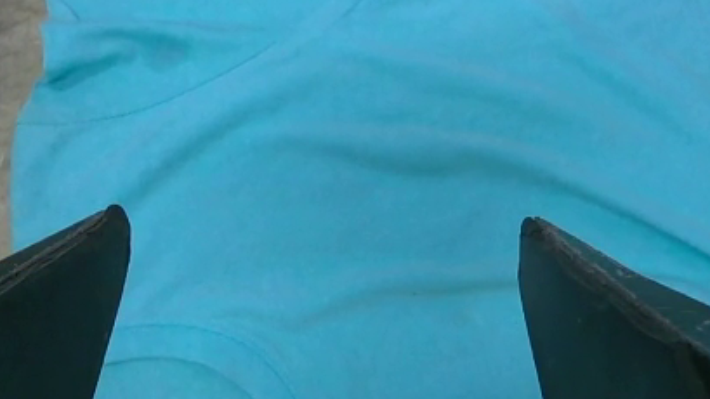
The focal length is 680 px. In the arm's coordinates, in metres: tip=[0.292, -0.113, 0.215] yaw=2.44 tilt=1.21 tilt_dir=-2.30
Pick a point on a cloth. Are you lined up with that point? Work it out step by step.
Cloth: pixel (650, 63)
Spot straight below the gripper: (306, 316)
Gap right in the picture ≈ 0.193 m
Gap up in the picture ≈ 0.145 m
Picture right, in the arm's axes = (cos(yaw), sin(yaw)) = (cos(2.44), sin(2.44)) = (-0.764, 0.645)
Picture up, in the arm's axes = (-sin(yaw), cos(yaw)) = (-0.645, -0.764)
Move = gap right * picture right + gap up * picture up = 0.193 * (-0.764, 0.645) + 0.145 * (-0.645, -0.764) = (-0.241, 0.014) m
Target = tip + move = (0.292, -0.113) + (-0.241, 0.014) = (0.051, -0.099) m
Distance to move = sqrt((-0.241)^2 + 0.014^2) = 0.241 m
Lined up (within 0.02 m)? 0.241 >= 0.02, so no
